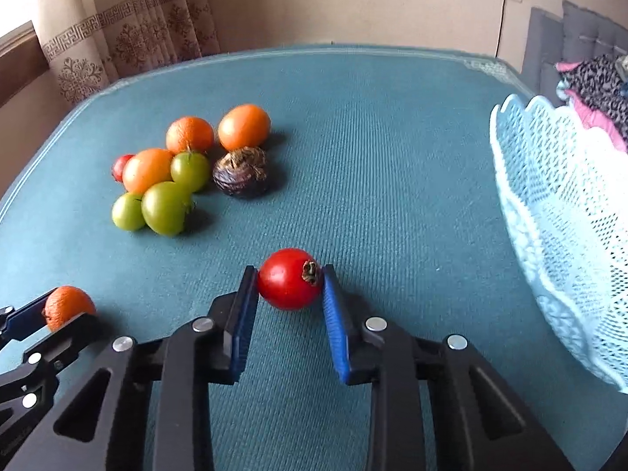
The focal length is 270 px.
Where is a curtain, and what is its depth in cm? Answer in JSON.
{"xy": [125, 2], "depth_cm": 46.6}
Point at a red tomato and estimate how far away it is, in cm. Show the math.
Pixel: (289, 277)
Edge pixels: (268, 258), (313, 302)
Size in pixels = sqrt((313 - 268)^2 + (302 - 258)^2) = 63 px
Actual size: about 2.7 cm
Distance from the camera = focal length * actual size / size in pixels = 270 * 2.7 / 63 = 11.6 cm
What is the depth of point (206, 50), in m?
1.144
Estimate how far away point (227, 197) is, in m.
0.184
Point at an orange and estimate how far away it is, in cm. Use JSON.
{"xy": [68, 305], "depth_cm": 10.4}
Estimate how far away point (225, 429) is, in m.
0.090
